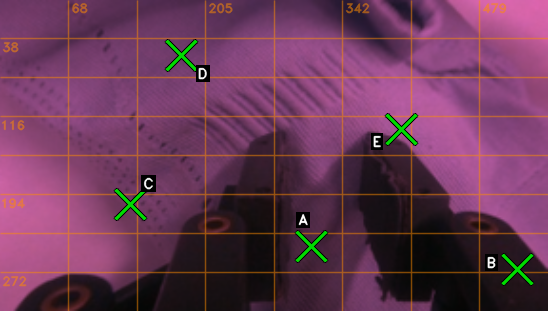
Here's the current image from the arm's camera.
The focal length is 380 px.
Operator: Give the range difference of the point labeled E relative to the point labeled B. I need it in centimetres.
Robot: By about 6 centimetres.
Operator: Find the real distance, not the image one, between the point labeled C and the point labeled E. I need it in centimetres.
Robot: ~8 centimetres
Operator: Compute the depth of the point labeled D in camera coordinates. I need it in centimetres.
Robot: It's about 12 centimetres away.
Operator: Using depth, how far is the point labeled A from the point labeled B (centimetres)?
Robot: 5 centimetres or so.
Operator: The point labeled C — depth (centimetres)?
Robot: Its depth is about 11 centimetres.
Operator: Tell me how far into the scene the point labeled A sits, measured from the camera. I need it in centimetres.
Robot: Somewhere near 10 centimetres.
